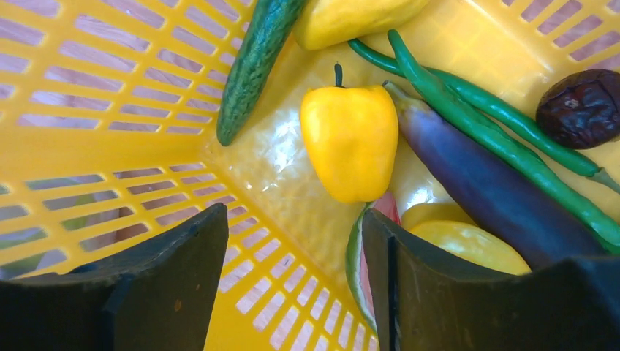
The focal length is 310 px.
gripper nearer the pepper at pixel (349, 139) vs the eggplant at pixel (490, 183)	the pepper
required lateral move for the cucumber at pixel (252, 63)	left
depth reading for the cucumber at pixel (252, 63)	9 in
